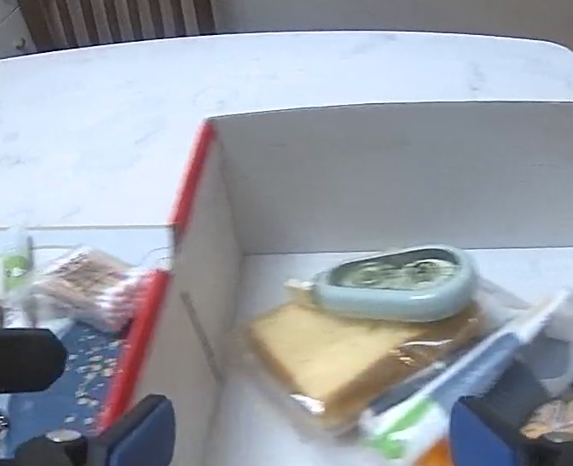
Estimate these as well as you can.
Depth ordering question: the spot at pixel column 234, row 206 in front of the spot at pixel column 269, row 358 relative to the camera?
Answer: no
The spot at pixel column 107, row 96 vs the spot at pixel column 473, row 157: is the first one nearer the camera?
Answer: no
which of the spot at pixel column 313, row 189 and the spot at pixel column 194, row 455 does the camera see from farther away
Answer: Checking the spot at pixel column 313, row 189 against the spot at pixel column 194, row 455, the farther from the camera turns out to be the spot at pixel column 313, row 189.
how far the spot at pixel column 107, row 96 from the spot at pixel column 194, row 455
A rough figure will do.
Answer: Measured point to point, the spot at pixel column 107, row 96 and the spot at pixel column 194, row 455 are 43 cm apart.
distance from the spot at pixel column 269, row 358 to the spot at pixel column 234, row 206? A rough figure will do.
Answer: The vector from the spot at pixel column 269, row 358 to the spot at pixel column 234, row 206 has a length of 11 cm.
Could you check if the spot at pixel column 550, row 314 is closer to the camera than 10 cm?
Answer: no
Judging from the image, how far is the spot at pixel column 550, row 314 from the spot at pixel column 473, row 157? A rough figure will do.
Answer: The spot at pixel column 473, row 157 lies at a distance from the spot at pixel column 550, row 314 of about 12 cm.
